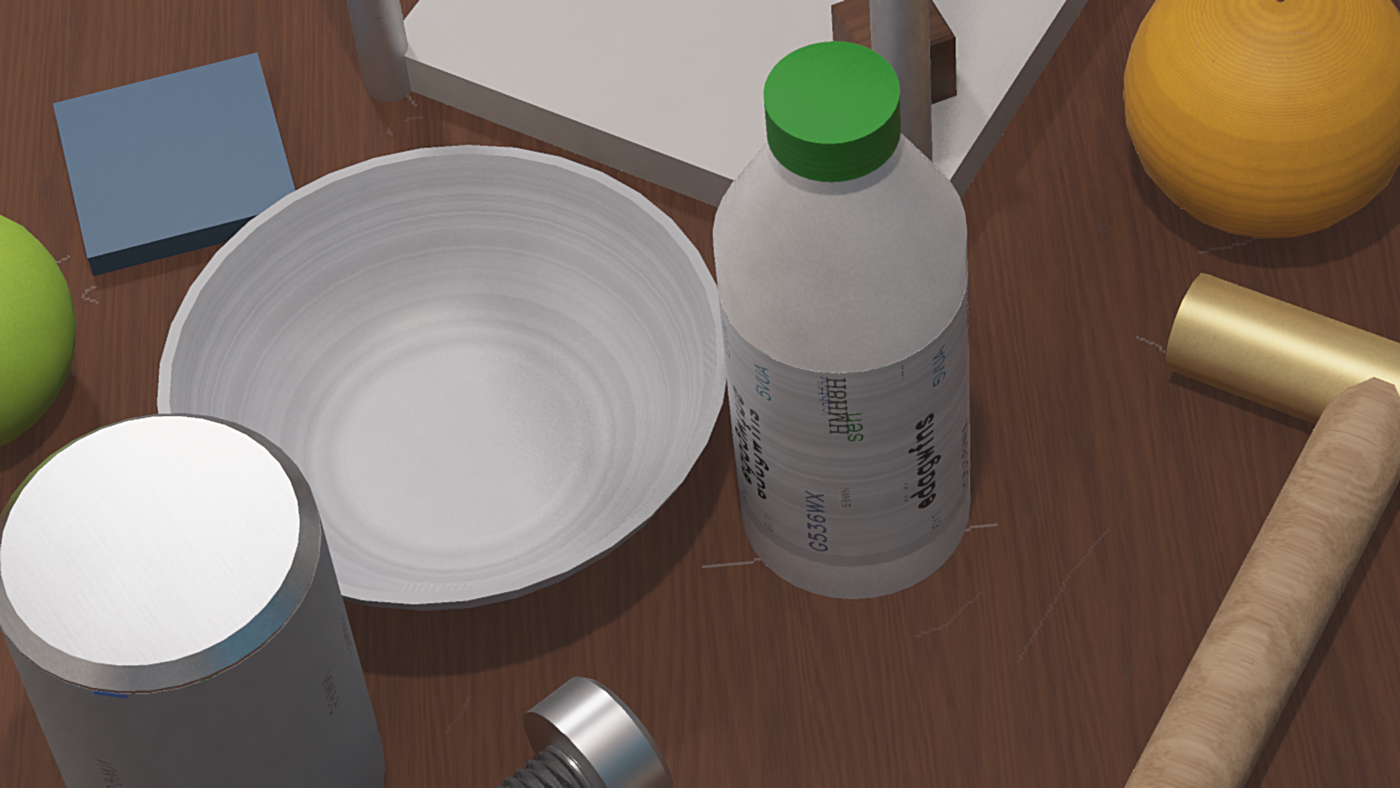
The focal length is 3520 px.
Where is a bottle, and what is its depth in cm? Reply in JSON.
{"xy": [845, 334], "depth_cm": 79.4}
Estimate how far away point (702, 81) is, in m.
0.968
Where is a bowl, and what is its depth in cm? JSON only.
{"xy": [461, 365], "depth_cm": 92.9}
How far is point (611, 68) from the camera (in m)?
0.974
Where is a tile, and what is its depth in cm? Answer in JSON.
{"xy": [172, 162], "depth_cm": 97.3}
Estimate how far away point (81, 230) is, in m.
0.961
